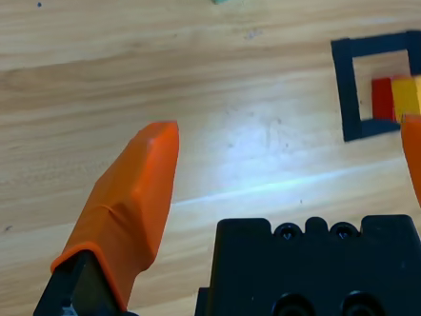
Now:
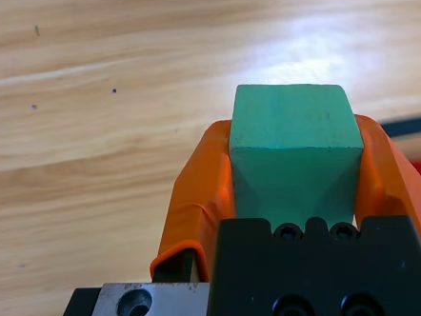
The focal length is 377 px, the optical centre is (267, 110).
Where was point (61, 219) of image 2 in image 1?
[43, 133]
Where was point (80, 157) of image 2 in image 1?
[77, 60]
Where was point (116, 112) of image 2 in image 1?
[120, 15]
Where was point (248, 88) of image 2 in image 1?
moved
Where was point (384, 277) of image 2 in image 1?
on the gripper
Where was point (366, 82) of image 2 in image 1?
[340, 0]
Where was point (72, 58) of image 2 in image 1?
out of view
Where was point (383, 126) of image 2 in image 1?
[357, 42]
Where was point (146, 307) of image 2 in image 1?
on the gripper
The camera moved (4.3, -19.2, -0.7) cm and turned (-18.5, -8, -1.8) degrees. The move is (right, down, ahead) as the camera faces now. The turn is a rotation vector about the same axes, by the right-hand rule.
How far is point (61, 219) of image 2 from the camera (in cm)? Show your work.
Match in image 1: (43, 133)
Lens distortion: small
Without the rotation = (43, 133) rotated by (18.5, 8, 1.8) degrees = (104, 5)
Disparity in y = 5 - 219 = -214 px
Pixels from centre = 5 - 110 = -105 px
Depth = (focal length * move down - pixels from centre * move ahead) / disparity = (377 * (-19.2) - (-105) * (-0.7)) / (-214) = (-7238.4 - 73.5) / (-214) = -7311.9 / (-214) = 34.2 cm
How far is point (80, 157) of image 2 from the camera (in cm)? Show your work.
Match in image 1: (77, 60)
Lens distortion: small
Without the rotation = (77, 60) rotated by (18.5, 8, 1.8) degrees = (128, -73)
Disparity in y = -73 - 157 = -230 px
Pixels from centre = -73 - 110 = -183 px
Depth = (focal length * move down - pixels from centre * move ahead) / disparity = (377 * (-19.2) - (-183) * (-0.7)) / (-230) = (-7238.4 - 128.1) / (-230) = -7366.5 / (-230) = 32.0 cm
